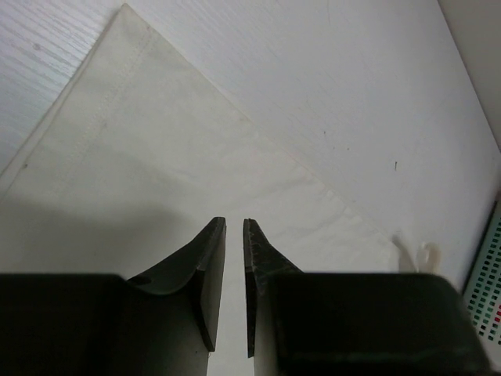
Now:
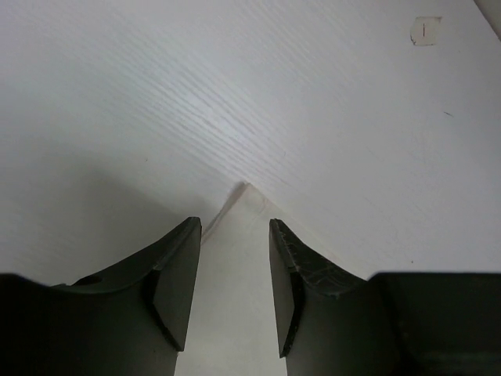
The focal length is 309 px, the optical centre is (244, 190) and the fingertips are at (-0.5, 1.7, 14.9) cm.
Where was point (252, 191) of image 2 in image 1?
[131, 14]
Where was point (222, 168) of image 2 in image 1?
out of view
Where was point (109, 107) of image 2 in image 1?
out of view
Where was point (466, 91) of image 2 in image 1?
out of view
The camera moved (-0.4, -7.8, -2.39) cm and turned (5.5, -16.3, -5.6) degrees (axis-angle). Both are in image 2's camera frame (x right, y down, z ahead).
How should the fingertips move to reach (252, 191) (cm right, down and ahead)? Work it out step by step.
Match in image 1: (131, 14)
Lens distortion: small
Without the rotation = (131, 14) rotated by (-5.5, 16.3, 5.6) degrees = (241, 54)
Shift in y = 54 - 191 = -137 px
Pixels from centre = 54 - 190 = -136 px
Depth = (focal length * move down - pixels from centre * move ahead) / shift = (309 * (-7.8) - (-136) * (-2.39)) / (-137) = (-2410.2 - 325.04) / (-137) = -2735.24 / (-137) = 20.0 cm
Right of the camera = (x - centre x) * depth / focal length = (252 - 244) * 20.0 / 309 = 0.5 cm
Down from the camera = (y - centre y) * depth / focal length = (191 - 190) * 20.0 / 309 = 0.1 cm
Offset = (right, down, depth) - fingertips = (0.5, 0.1, 20.0) - (-0.5, 1.7, 14.9) = (1.0, -1.6, 5.1) cm
Between the fingers? no
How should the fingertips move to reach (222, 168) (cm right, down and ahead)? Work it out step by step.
Match in image 1: out of view, so can't triangulate
Depth ≈ 19.7 cm
Right of the camera = (x - centre x) * depth / focal length = (222 - 244) * 19.7 / 309 = -1.4 cm
Down from the camera = (y - centre y) * depth / focal length = (168 - 190) * 19.7 / 309 = -1.4 cm
Offset = (right, down, depth) - fingertips = (-1.4, -1.4, 19.7) - (-0.5, 1.7, 14.9) = (-0.9, -3.1, 4.8) cm
Between the fingers? no
